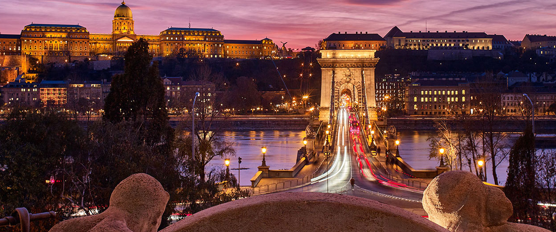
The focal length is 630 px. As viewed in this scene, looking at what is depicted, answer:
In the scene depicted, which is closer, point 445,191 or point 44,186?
point 445,191

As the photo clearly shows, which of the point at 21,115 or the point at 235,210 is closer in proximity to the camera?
the point at 235,210

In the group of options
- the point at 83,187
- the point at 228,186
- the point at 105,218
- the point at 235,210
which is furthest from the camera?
the point at 228,186

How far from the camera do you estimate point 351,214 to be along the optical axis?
10.7 ft

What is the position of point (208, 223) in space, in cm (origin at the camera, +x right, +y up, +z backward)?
(-36, -55, -329)

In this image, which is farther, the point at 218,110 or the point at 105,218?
the point at 218,110

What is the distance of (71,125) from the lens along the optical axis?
21.2m

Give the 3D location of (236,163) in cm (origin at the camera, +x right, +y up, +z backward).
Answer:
(-280, -322, -4281)

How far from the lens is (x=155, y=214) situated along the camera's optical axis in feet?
14.2

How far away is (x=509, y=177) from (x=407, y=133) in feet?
181

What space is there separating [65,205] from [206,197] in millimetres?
3628

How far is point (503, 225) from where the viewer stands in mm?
4177

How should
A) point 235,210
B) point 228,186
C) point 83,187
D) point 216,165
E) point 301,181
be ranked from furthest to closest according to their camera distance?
point 216,165, point 301,181, point 228,186, point 83,187, point 235,210

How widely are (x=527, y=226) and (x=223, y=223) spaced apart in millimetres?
2149

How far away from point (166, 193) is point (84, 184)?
12.3m

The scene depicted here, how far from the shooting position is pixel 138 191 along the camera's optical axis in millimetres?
4290

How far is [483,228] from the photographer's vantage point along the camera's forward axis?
163 inches

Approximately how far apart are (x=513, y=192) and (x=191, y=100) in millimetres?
46743

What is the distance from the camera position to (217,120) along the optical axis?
232 ft

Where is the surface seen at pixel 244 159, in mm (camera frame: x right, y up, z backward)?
(-2369, -3093, -45348)

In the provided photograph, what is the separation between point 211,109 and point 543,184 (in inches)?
1190

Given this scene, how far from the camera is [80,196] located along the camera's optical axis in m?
17.0

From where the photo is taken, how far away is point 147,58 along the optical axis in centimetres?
2597
